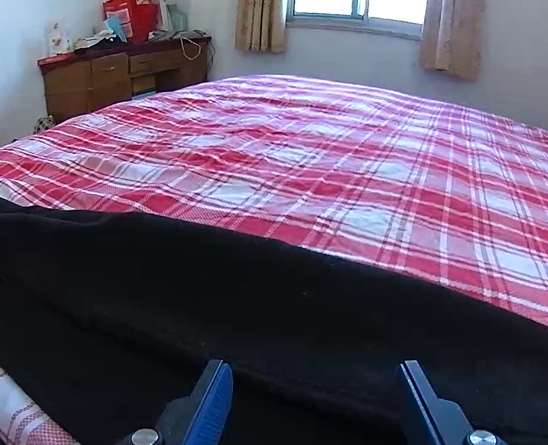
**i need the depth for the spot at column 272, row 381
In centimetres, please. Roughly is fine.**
Approximately 17 cm

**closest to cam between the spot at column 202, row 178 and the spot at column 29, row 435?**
The spot at column 29, row 435

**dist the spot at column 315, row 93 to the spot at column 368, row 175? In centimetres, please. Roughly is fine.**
Approximately 71 cm

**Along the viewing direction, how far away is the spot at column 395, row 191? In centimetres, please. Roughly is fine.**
Approximately 44 cm

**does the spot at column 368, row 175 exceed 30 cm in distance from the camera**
Yes

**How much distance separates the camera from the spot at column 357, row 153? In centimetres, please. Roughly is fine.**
Approximately 57 cm

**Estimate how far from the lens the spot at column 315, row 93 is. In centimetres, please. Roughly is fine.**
Approximately 110 cm

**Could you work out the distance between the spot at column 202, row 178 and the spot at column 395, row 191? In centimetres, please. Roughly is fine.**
Approximately 25 cm

